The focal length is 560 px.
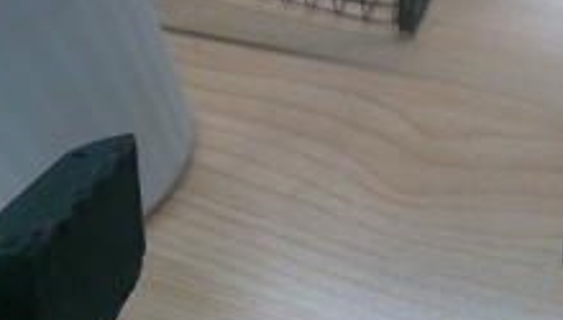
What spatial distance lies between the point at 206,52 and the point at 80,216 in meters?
0.177

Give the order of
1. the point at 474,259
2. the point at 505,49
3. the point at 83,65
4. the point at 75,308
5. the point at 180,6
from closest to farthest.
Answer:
the point at 75,308 < the point at 83,65 < the point at 474,259 < the point at 505,49 < the point at 180,6

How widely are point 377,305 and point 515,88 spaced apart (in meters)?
0.100

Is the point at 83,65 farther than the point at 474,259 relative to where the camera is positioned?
No

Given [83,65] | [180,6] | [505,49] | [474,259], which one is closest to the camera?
[83,65]

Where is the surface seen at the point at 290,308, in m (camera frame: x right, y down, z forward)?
(0.003, 0.043, 0.165)

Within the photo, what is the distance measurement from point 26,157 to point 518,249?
14.0cm

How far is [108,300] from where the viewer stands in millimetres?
81

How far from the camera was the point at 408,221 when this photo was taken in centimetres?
17.6

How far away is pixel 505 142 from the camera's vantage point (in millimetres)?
189

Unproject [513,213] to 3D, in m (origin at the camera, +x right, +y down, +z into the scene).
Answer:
(0.073, 0.017, 0.172)

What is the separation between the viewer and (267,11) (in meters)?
0.251

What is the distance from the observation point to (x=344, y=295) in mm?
165

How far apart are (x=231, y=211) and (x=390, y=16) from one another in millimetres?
112

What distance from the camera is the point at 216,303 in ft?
0.557

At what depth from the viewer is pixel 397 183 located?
0.610 ft

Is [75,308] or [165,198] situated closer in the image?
[75,308]

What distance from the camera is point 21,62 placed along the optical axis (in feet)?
0.412

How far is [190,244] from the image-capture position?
0.183 meters

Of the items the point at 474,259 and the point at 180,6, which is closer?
the point at 474,259

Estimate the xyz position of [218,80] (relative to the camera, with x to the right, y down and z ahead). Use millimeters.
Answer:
(-25, -33, 228)

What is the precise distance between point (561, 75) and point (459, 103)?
41 millimetres
